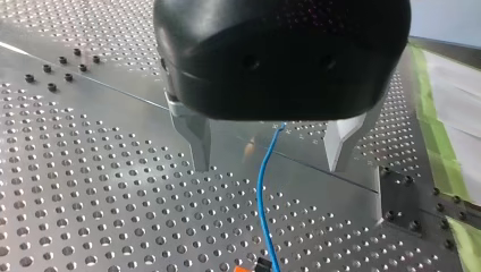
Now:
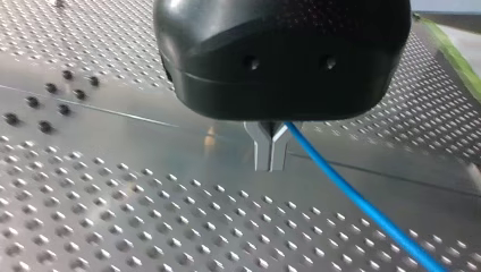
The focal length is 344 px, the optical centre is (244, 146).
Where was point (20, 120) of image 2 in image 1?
[36, 80]
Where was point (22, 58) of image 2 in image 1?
[46, 34]
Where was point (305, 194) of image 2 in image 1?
[229, 164]
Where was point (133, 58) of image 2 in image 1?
[132, 45]
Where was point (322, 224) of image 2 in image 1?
[232, 185]
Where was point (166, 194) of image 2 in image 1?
[125, 146]
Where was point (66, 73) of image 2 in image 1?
[76, 50]
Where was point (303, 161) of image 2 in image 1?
[238, 142]
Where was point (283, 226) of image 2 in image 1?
[202, 180]
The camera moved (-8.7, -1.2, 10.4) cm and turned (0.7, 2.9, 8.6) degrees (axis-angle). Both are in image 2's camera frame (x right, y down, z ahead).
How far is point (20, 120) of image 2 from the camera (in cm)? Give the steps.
Same point in image 1: (36, 80)
Lens distortion: small
Without the rotation = (36, 80) rotated by (-0.7, -2.9, -8.6) degrees = (4, 116)
Parallax in x = 4 - 20 = -16 px
Pixels from centre = 4 - 244 = -240 px
Depth = (focal length × move right - pixels from centre × move ahead) / parallax = (344 × (-8.7) - (-240) × 10.4) / (-16) = (-2992.8 - (-2496)) / (-16) = -496.8 / (-16) = 31.1 cm
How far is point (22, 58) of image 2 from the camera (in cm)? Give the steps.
Same point in image 1: (46, 34)
Lens distortion: small
Without the rotation = (46, 34) rotated by (-0.7, -2.9, -8.6) degrees = (8, 68)
Parallax in x = 8 - 22 = -14 px
Pixels from centre = 8 - 244 = -236 px
Depth = (focal length × move right - pixels from centre × move ahead) / parallax = (344 × (-8.7) - (-236) × 10.4) / (-14) = (-2992.8 - (-2454.4)) / (-14) = -538.4 / (-14) = 38.5 cm
